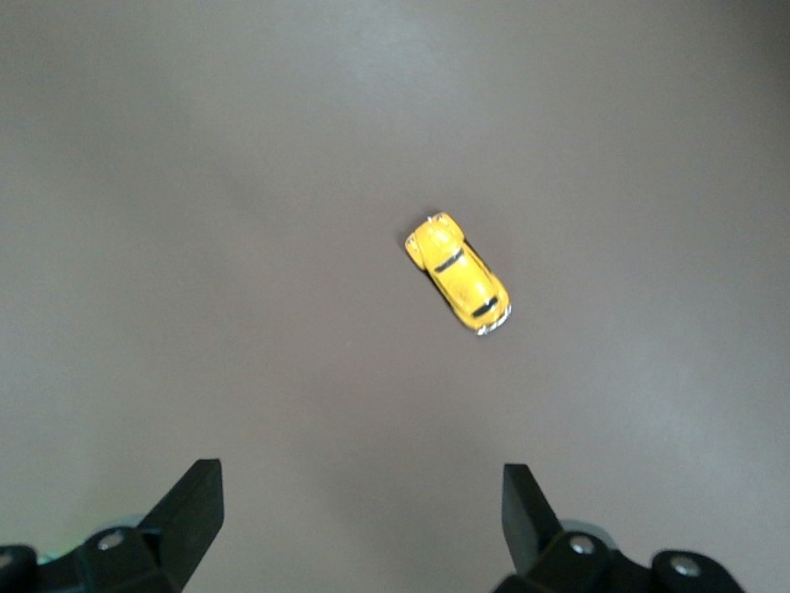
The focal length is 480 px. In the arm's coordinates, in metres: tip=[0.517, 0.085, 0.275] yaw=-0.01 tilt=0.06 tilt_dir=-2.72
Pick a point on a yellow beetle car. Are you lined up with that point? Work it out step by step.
Yellow beetle car: pixel (437, 247)
Where the gripper would land: (399, 322)
Error right in the image ≈ 0.033 m
Error up in the image ≈ 0.067 m
Image right, in the arm's axes = (cos(yaw), sin(yaw)) = (cos(-0.01), sin(-0.01)) = (1.000, -0.010)
Image up, in the arm's axes = (-sin(yaw), cos(yaw)) = (0.010, 1.000)
Move = error right * image right + error up * image up = 0.033 * (1.000, -0.010) + 0.067 * (0.010, 1.000) = (0.034, 0.067) m
Goal = tip + move = (0.517, 0.085) + (0.034, 0.067) = (0.551, 0.152) m
Distance to move = sqrt(0.034^2 + 0.067^2) = 0.075 m
Lined up (within 0.02 m)? 0.075 >= 0.02, so no
